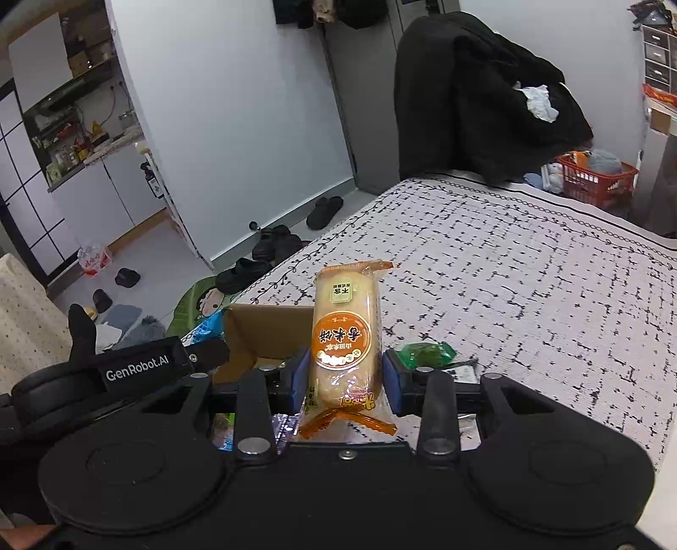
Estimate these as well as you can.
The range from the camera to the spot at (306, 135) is 1.429 m.
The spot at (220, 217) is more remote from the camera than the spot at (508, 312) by 0.985 m.
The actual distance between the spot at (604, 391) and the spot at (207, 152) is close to 1.429 m.
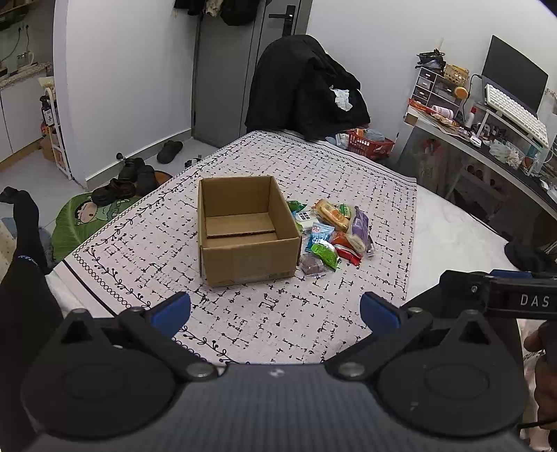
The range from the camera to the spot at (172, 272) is 0.434 m.
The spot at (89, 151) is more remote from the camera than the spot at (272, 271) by 0.697 m.
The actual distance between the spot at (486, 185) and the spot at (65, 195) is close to 2.201 m.
